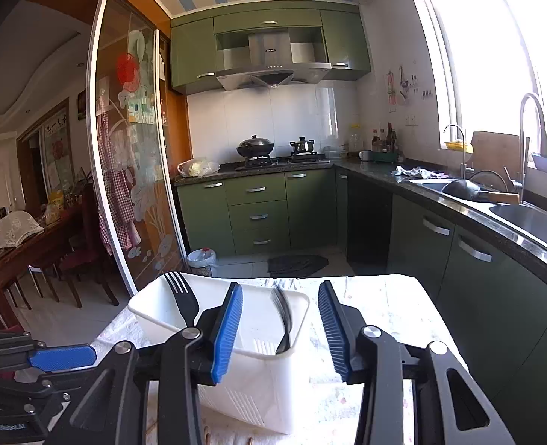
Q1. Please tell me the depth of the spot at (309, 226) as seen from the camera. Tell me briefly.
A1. The camera sees the spot at (309, 226) at a depth of 1.89 meters.

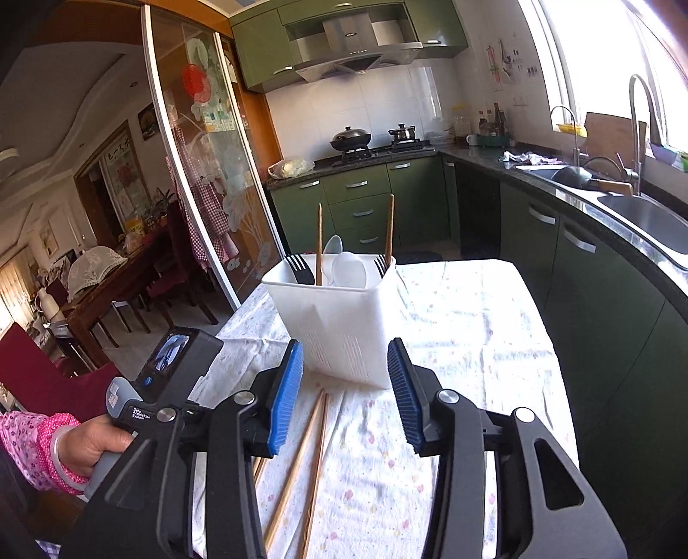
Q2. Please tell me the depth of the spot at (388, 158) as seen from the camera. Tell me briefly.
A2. The camera sees the spot at (388, 158) at a depth of 1.65 meters.

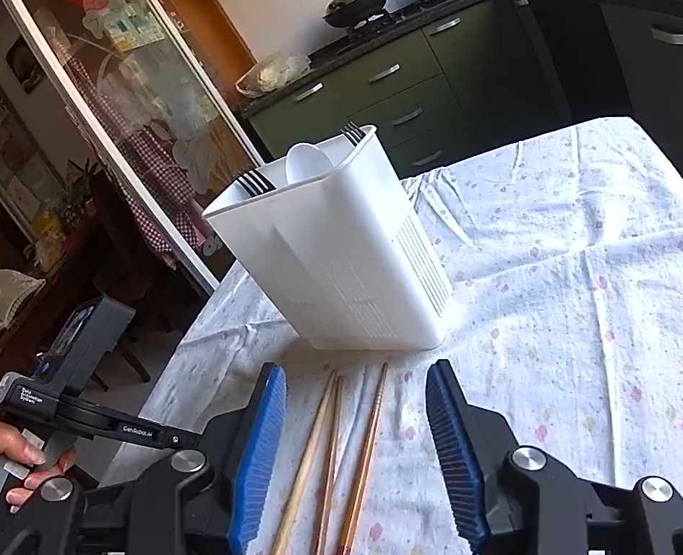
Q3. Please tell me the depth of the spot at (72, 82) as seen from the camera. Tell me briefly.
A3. The camera sees the spot at (72, 82) at a depth of 1.04 meters.

